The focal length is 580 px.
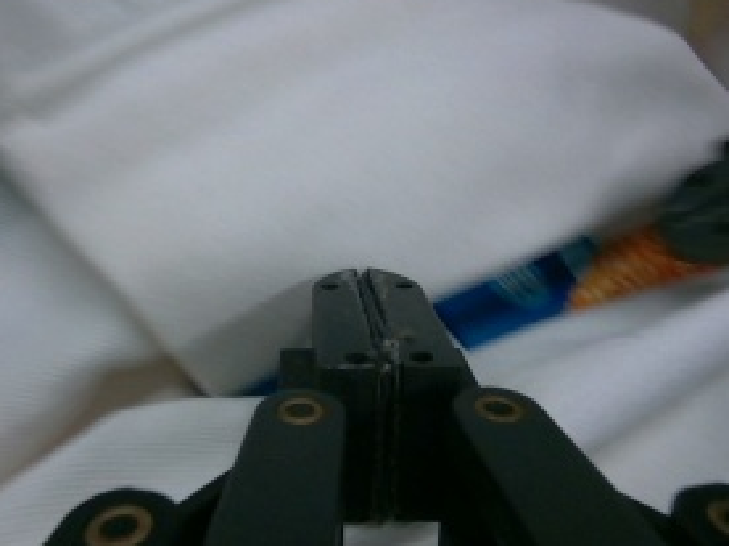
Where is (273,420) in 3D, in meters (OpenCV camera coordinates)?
(-0.011, 0.018, 0.067)

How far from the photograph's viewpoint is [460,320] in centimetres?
13.9

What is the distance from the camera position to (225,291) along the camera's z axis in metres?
0.117

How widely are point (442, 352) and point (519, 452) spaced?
0.76 inches

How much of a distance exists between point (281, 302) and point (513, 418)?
64 mm

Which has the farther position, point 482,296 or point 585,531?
point 482,296

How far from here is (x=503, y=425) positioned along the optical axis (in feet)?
0.218

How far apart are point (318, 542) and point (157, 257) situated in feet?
0.251

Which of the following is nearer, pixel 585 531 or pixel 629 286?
pixel 585 531

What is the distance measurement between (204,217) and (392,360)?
0.198 ft

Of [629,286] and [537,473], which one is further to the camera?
[629,286]

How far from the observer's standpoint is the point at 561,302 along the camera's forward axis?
157 mm

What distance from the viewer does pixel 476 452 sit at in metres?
0.062

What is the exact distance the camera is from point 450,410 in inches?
2.74

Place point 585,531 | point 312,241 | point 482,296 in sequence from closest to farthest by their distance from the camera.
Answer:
1. point 585,531
2. point 312,241
3. point 482,296

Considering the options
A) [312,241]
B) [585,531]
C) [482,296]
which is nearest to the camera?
[585,531]

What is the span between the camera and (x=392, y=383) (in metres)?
0.077

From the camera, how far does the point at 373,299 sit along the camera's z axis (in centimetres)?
9.9

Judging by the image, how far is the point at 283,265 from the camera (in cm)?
12.2

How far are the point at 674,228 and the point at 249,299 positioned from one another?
9.2 centimetres

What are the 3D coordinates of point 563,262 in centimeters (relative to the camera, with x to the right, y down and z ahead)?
(5.4, -0.3, 16.2)

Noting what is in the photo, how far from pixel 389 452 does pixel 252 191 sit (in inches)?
2.79

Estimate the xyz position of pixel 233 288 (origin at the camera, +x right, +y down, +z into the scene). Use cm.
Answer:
(-2.7, 0.3, 11.8)
